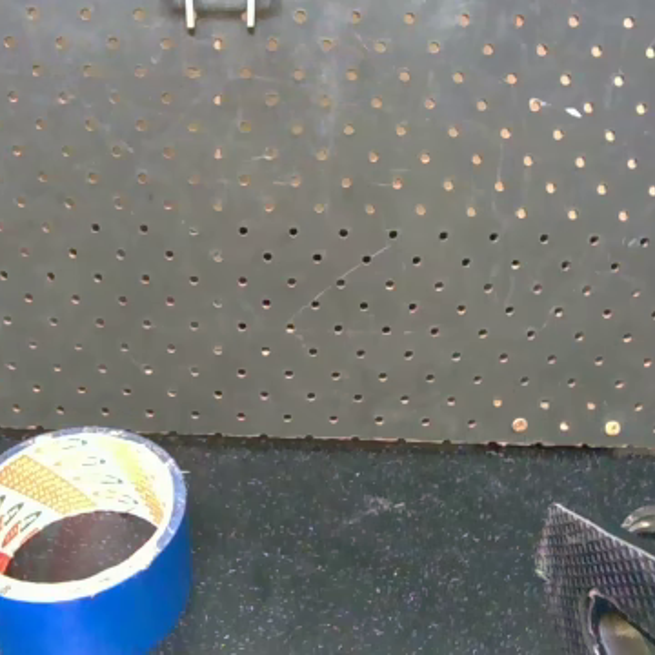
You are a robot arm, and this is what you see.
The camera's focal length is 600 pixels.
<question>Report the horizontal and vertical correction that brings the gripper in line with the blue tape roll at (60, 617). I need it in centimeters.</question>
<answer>7 cm left, then 10 cm down.</answer>
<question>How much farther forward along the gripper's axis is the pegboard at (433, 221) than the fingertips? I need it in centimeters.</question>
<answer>About 22 cm.</answer>
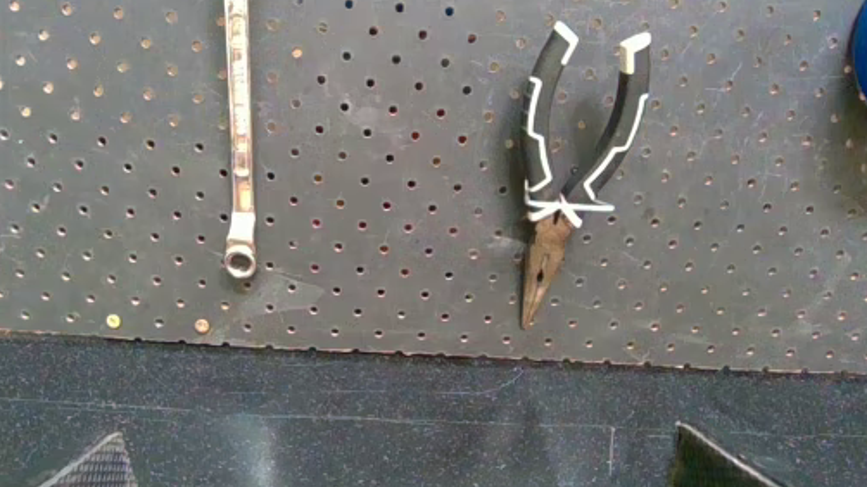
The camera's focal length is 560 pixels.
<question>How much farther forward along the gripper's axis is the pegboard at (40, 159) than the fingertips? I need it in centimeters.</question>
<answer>About 21 cm.</answer>
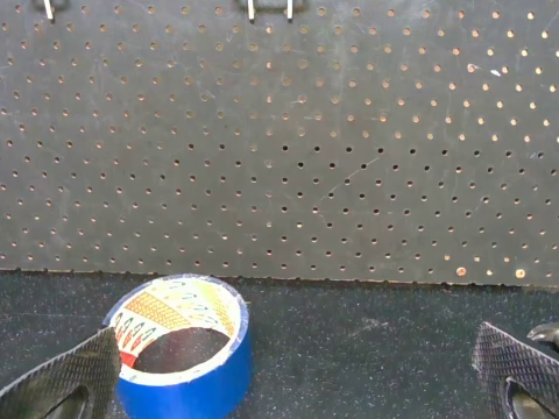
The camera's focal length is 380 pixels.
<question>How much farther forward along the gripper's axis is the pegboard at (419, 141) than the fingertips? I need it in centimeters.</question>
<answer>About 22 cm.</answer>
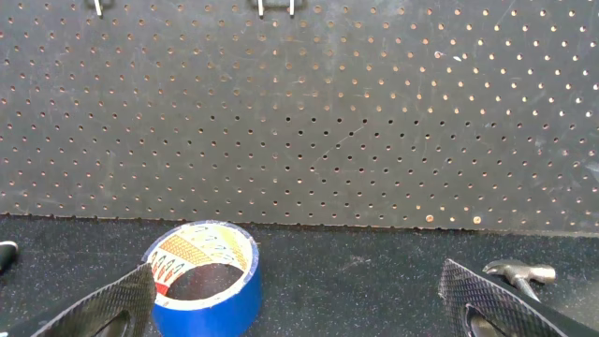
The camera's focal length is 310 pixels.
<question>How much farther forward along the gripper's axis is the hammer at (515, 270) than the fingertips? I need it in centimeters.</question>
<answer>About 12 cm.</answer>
